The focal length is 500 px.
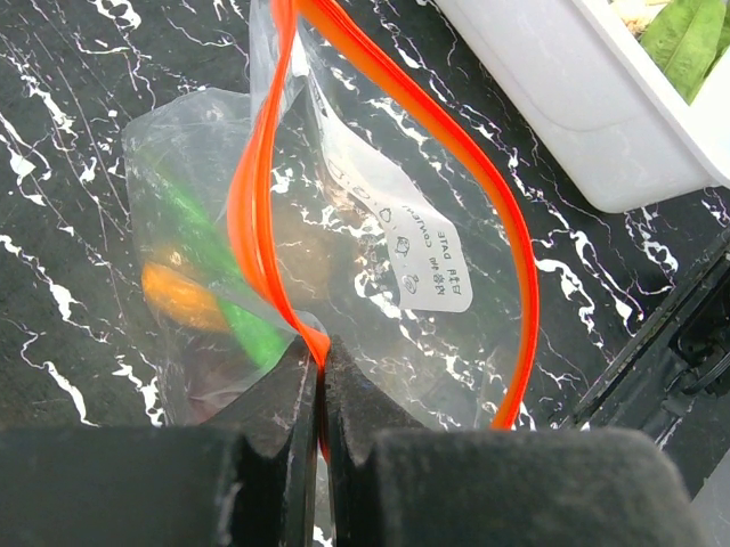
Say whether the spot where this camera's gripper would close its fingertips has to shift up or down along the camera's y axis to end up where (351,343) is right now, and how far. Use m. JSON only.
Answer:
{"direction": "down", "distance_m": 0.037}

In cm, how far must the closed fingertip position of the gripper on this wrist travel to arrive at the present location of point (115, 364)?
26.1

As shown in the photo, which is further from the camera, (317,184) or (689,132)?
(317,184)

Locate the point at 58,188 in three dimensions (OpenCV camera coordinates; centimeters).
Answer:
(-23.3, -6.5, 35.7)

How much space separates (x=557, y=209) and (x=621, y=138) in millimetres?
91

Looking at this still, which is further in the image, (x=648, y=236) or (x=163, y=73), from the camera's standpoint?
(x=648, y=236)

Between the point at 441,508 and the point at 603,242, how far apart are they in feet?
1.684

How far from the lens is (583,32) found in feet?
1.225

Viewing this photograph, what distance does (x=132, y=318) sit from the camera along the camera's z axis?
354mm

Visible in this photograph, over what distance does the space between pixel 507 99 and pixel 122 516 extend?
52.4 cm

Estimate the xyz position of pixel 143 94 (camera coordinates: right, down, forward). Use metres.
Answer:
(-0.182, -0.148, 0.391)

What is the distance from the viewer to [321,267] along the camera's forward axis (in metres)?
0.408

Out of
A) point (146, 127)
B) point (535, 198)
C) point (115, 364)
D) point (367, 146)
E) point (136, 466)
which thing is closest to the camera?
point (136, 466)

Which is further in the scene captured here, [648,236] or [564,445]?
[648,236]

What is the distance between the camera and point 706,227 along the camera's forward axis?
1.747 feet

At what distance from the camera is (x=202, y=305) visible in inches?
14.27

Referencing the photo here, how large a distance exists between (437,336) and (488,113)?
0.737 ft

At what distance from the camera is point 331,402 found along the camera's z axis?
92 mm

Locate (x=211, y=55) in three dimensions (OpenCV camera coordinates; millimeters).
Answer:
(-132, -188, 416)

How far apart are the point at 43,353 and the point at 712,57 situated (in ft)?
2.097

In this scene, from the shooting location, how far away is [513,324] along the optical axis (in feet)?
1.462

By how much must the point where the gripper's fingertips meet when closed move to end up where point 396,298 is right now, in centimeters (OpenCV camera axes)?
(3.9, 0.1, 27.2)

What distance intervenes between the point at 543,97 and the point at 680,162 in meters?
0.123

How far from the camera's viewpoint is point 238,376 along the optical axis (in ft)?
1.172

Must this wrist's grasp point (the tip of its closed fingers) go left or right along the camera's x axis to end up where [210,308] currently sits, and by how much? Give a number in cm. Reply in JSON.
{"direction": "left", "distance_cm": 10.3}

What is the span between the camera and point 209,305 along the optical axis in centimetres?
36.2

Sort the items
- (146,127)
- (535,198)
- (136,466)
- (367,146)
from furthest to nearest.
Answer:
(535,198) → (367,146) → (146,127) → (136,466)
